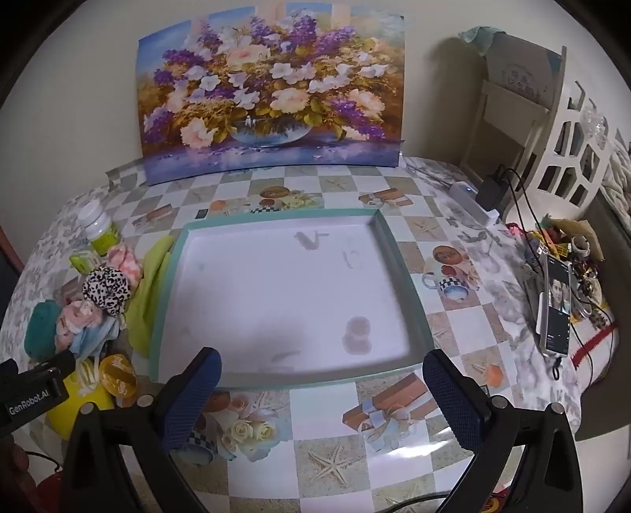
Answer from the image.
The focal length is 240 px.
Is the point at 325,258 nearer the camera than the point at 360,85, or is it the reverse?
The point at 325,258
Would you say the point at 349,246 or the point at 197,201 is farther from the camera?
The point at 197,201
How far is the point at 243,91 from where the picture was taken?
Approx. 356 millimeters
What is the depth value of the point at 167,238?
Approx. 309 millimeters
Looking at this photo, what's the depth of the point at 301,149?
Approx. 448 millimeters
